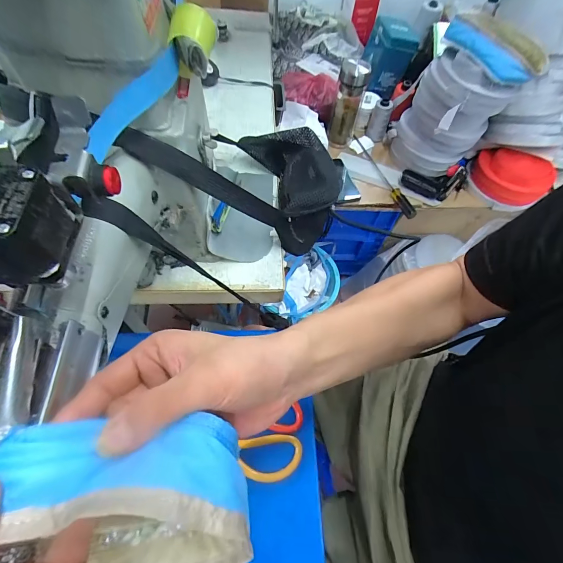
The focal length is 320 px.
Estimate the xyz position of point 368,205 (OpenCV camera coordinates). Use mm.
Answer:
(230, -201, 858)

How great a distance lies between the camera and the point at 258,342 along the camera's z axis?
0.23 m

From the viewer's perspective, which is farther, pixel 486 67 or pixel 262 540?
pixel 486 67

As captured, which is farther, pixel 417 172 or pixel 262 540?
pixel 417 172

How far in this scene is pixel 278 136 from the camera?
508mm

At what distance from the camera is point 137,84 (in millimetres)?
272

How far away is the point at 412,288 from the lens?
31.1 centimetres

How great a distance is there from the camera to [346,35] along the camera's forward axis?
1.03 meters

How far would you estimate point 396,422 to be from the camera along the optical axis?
0.43 meters

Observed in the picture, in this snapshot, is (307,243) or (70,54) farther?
(307,243)

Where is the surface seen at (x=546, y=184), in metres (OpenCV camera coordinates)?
(0.689, -0.251, 0.839)

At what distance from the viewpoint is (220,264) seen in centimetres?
44.0

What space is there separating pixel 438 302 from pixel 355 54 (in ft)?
3.62

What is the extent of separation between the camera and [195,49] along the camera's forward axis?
0.960 feet

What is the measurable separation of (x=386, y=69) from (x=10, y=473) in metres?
1.22

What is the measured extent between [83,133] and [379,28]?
1163 mm

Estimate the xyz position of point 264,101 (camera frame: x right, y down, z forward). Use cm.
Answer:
(-3.4, -35.5, 63.6)

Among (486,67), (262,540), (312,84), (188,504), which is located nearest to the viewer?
(188,504)

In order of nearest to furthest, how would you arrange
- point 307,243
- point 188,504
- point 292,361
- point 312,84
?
point 188,504, point 292,361, point 307,243, point 312,84

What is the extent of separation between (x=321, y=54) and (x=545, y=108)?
699mm

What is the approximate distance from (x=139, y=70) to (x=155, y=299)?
26.1 cm

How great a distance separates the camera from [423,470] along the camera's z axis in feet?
1.28

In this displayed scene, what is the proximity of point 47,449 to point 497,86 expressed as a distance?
95.4 centimetres
